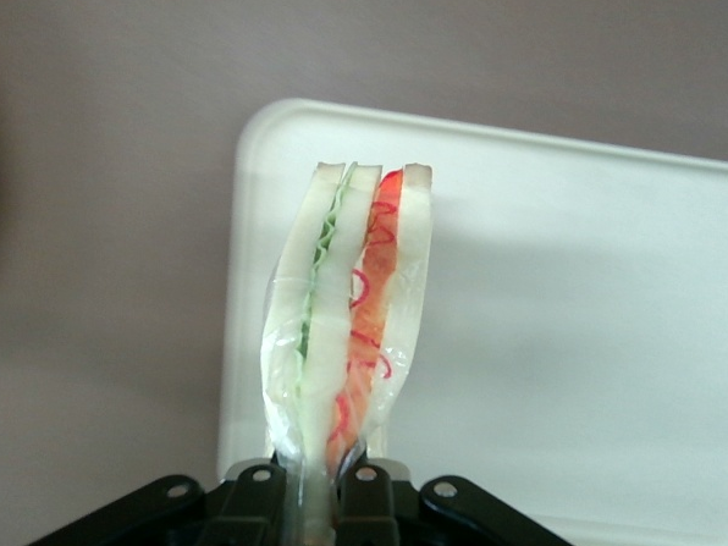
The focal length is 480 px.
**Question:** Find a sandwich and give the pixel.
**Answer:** x=347, y=316

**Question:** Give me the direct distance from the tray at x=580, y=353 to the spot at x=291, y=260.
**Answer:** Around 223 mm, point to point.

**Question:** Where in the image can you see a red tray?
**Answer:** I can't find the red tray in this picture.

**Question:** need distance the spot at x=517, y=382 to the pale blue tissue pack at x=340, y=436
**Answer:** I'd need a view that shows the pale blue tissue pack, and this one doesn't.

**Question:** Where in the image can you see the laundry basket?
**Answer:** I can't see the laundry basket here.

